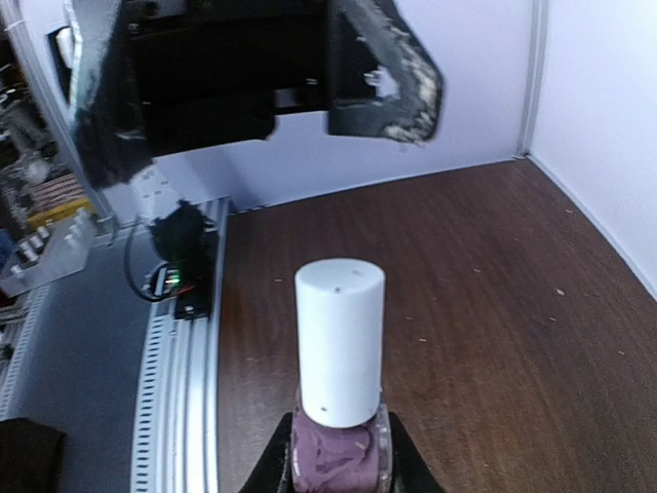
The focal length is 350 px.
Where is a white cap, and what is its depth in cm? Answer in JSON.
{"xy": [341, 292], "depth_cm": 5.4}
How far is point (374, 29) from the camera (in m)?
0.08
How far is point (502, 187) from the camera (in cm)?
65.6
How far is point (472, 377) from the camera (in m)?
0.40
